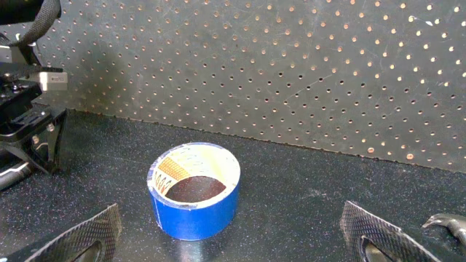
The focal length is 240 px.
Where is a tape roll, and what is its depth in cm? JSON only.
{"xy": [191, 220], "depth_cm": 20.8}
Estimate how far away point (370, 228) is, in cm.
7.9
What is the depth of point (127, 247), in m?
0.216
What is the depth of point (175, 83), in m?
0.345
